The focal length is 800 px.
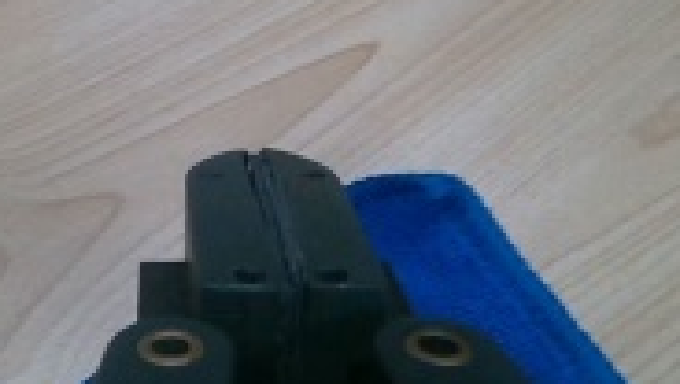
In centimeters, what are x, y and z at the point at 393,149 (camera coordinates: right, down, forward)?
(1.1, -0.9, 18.1)

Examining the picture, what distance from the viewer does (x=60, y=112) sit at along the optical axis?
163 mm

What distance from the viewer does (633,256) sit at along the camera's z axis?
18.5cm

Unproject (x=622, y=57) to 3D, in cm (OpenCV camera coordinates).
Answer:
(6.6, -3.3, 21.1)

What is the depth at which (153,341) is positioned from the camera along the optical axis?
0.240 ft

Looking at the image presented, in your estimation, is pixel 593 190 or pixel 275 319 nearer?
pixel 275 319

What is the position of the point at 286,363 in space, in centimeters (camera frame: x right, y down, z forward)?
(-0.6, 1.8, 8.3)

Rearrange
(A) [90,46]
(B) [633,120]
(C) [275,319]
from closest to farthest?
(C) [275,319] < (A) [90,46] < (B) [633,120]

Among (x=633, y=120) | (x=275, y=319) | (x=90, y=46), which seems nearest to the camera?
(x=275, y=319)

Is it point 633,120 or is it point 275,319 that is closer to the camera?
point 275,319

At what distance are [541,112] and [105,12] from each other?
0.338 ft

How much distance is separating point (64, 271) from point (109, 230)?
0.012 m

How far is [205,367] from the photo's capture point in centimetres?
7.0

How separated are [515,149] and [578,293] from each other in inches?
1.34

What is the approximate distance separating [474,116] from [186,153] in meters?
0.067

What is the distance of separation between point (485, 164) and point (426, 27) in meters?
0.038

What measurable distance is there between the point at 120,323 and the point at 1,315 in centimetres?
2.2

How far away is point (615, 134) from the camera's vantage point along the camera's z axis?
19.9 cm

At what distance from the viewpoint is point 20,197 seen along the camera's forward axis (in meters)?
0.152

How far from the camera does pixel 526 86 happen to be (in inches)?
7.85

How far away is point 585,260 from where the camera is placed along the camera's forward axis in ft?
0.595

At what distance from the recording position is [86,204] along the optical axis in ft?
0.511
